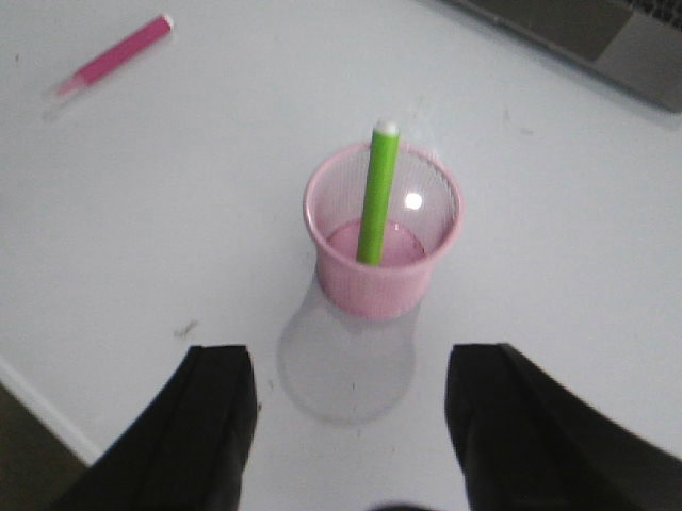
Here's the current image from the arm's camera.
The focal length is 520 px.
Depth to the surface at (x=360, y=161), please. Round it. 31 centimetres
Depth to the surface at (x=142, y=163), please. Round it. 42 centimetres
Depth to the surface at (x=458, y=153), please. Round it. 43 centimetres
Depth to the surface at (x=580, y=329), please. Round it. 36 centimetres
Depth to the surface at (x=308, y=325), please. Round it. 36 centimetres
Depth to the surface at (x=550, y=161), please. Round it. 42 centimetres
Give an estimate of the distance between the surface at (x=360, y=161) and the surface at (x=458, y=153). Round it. 14 centimetres
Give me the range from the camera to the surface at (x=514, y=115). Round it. 44 centimetres
